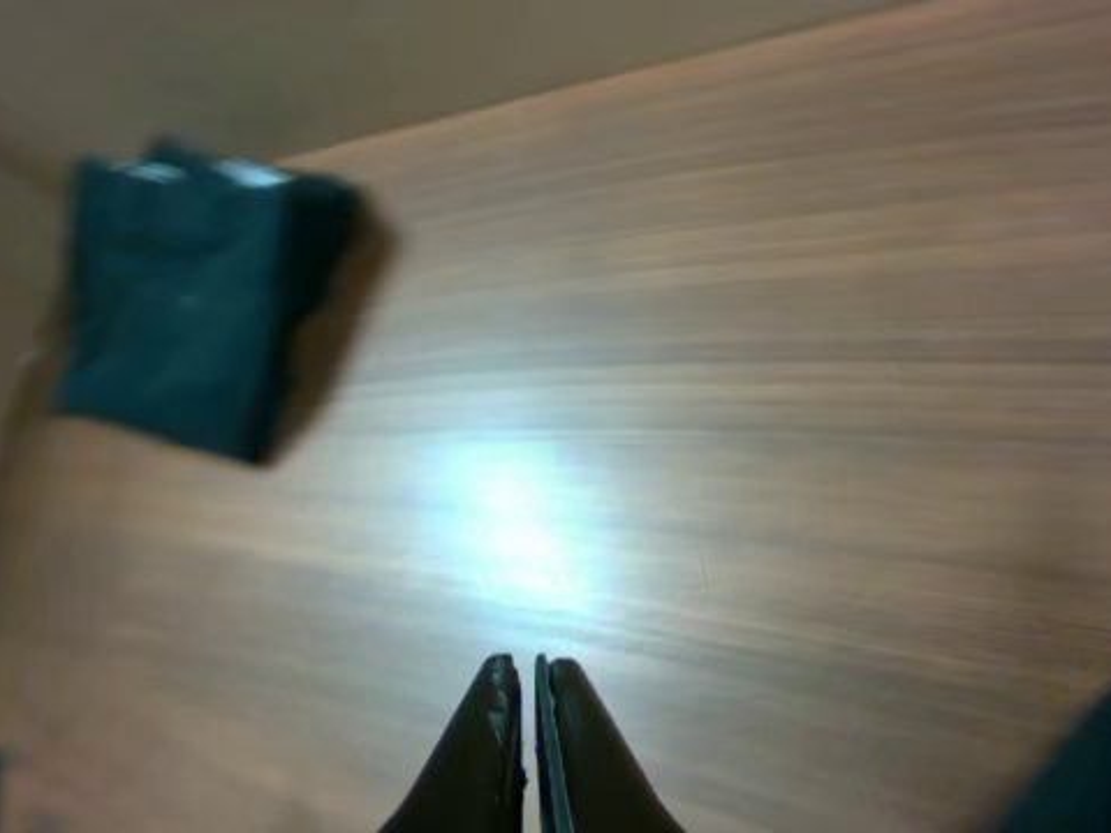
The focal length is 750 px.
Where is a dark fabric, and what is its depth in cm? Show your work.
Pixel: (209, 244)
Edges: (153, 433), (224, 160)
Span in pixels = sqrt((224 - 153)^2 + (433 - 160)^2) = 282 px
Actual span ≈ 22.9 cm
Depth = focal length * actual span / span in pixels = 750 * 22.9 / 282 = 60.9 cm
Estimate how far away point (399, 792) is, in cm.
45.3
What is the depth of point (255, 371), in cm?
56.6
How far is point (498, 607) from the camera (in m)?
0.46
